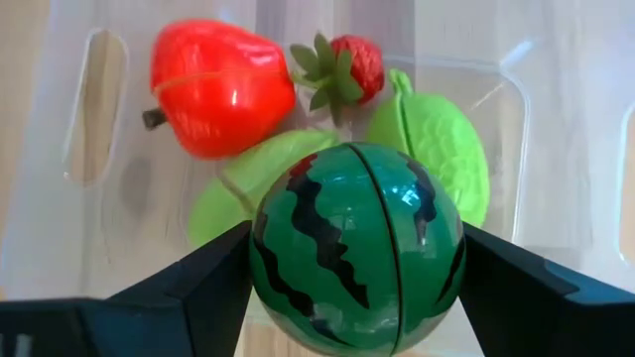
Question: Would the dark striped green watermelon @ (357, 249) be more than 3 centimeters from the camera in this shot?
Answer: yes

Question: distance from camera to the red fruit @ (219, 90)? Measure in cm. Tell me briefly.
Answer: Roughly 13 centimeters.

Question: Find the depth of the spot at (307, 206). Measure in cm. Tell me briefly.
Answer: Roughly 7 centimeters from the viewpoint.

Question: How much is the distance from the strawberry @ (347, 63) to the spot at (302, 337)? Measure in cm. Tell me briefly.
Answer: Around 11 centimeters, point to point.

